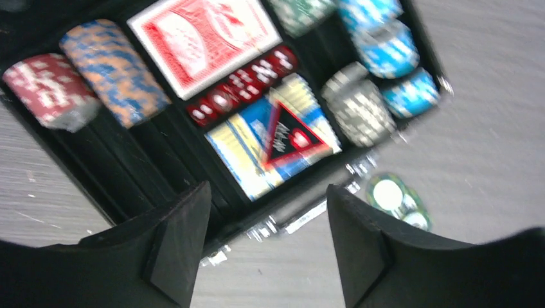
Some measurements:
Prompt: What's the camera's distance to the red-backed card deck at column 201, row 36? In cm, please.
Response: Approximately 20.8 cm.

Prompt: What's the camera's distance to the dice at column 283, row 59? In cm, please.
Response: Approximately 21.9 cm.

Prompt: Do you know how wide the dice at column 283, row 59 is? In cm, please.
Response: Approximately 2.0 cm.

